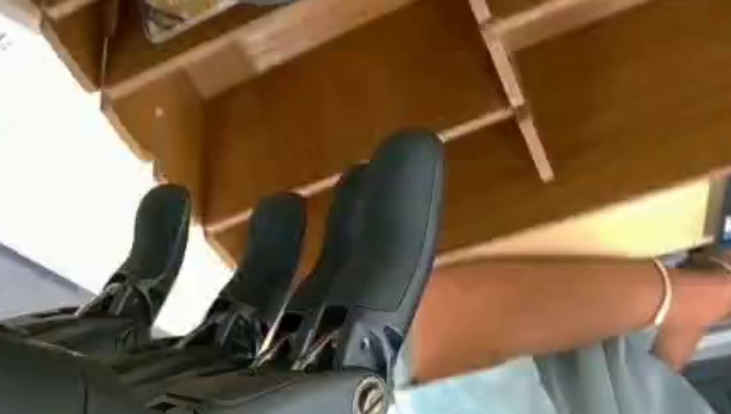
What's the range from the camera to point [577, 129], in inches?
~8.6 inches
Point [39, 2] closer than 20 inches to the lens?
yes
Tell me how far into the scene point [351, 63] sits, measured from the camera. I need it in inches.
~9.0 inches
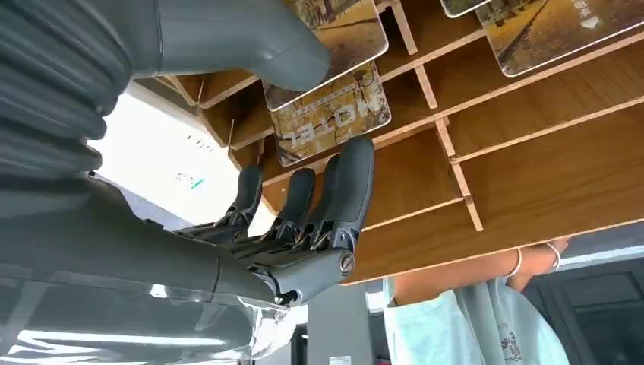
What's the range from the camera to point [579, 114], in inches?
~5.4 inches
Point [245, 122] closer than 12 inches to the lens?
yes
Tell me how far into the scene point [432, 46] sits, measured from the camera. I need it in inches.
~5.2 inches
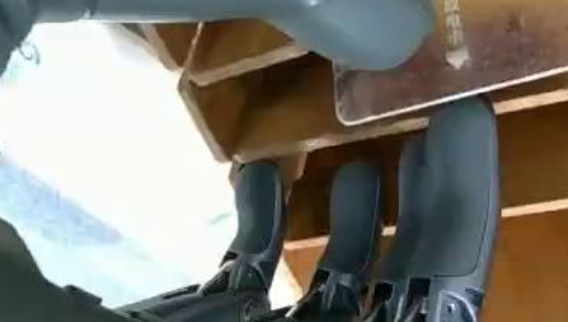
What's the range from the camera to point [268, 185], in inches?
~6.6 inches
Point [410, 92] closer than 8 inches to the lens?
yes
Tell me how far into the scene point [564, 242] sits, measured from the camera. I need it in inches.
~7.3 inches
